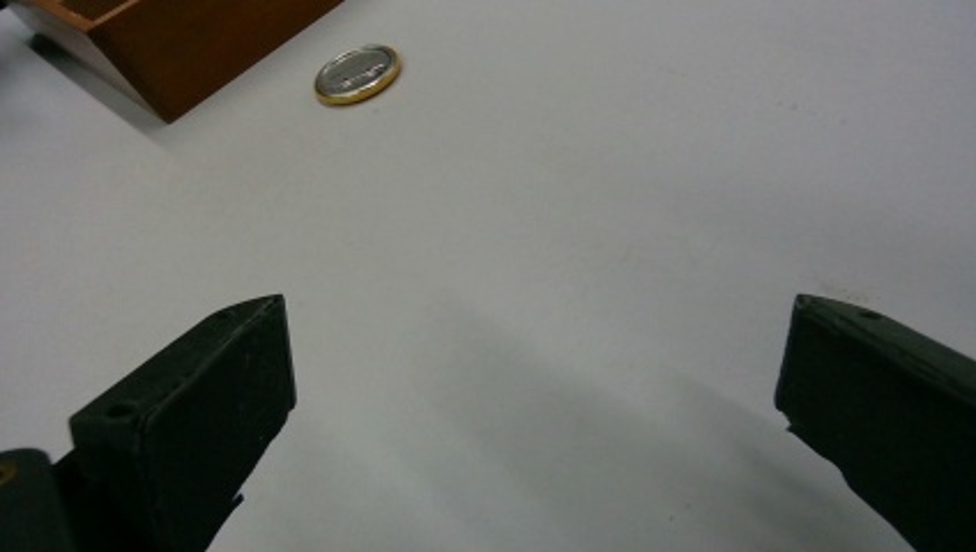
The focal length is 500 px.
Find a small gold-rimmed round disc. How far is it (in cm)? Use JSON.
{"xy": [357, 74], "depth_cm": 23.6}
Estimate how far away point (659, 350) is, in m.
0.13
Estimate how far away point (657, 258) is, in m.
0.14
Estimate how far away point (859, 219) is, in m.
0.14
